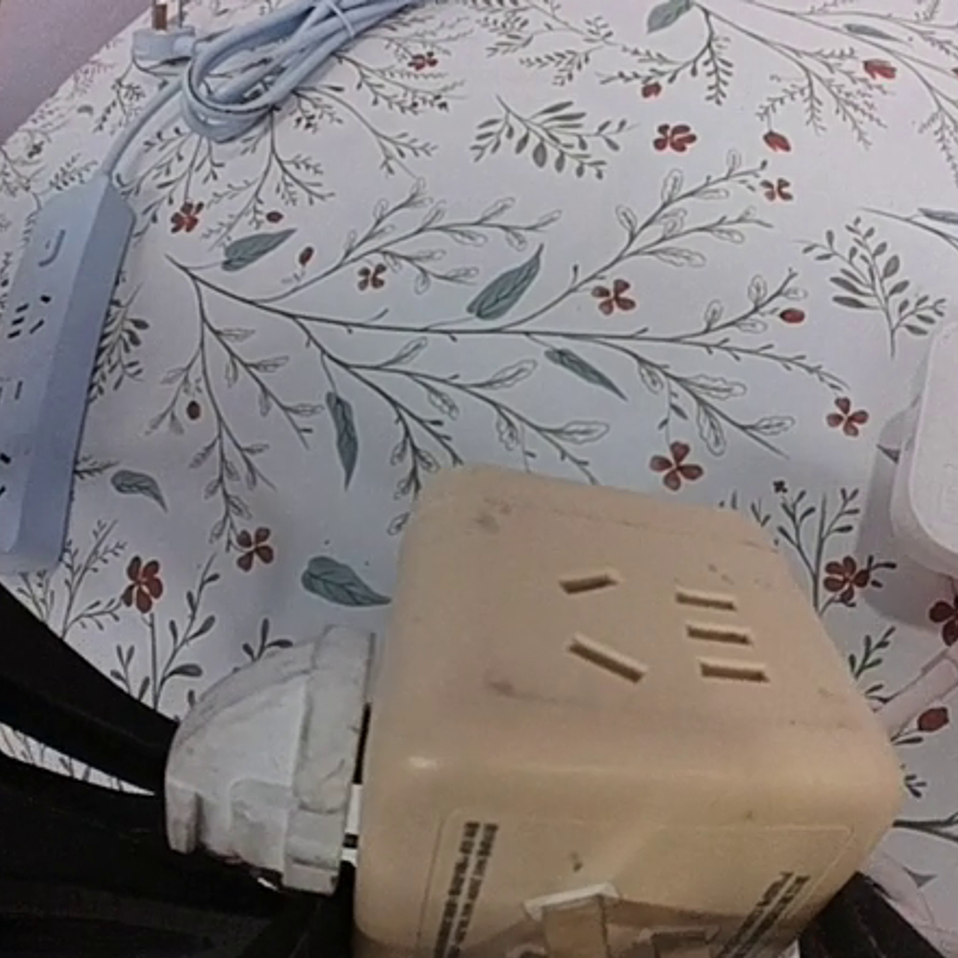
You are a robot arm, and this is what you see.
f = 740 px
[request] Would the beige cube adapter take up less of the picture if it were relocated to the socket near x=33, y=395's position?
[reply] Yes
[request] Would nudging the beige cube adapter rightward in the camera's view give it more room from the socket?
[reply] Yes
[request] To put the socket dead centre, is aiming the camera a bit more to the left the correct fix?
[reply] Yes
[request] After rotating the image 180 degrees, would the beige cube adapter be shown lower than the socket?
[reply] No
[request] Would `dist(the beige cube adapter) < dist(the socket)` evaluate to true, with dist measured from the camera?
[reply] Yes
